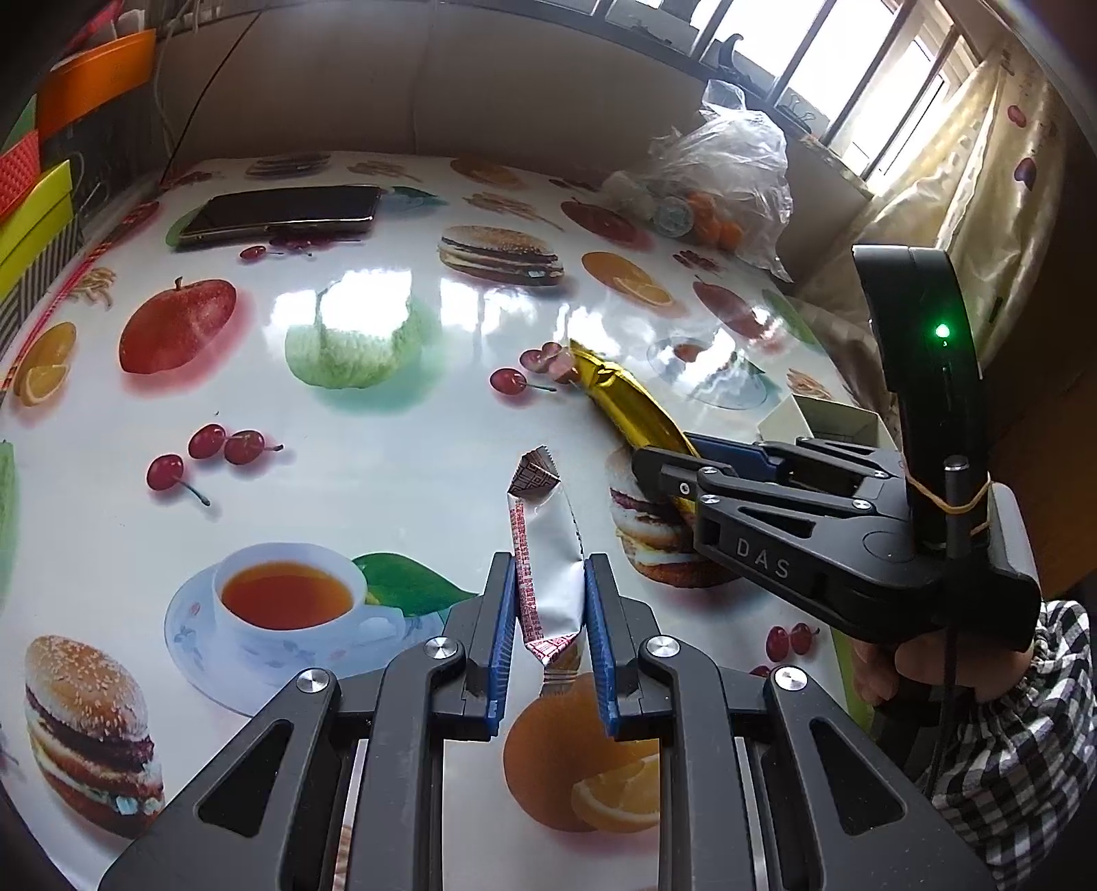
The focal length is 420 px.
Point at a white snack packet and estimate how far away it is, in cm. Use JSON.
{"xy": [542, 521], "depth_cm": 12.1}
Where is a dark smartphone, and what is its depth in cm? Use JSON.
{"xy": [310, 208], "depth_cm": 23.7}
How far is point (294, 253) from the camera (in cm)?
21.8
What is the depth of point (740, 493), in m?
0.137
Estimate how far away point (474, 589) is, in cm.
15.0
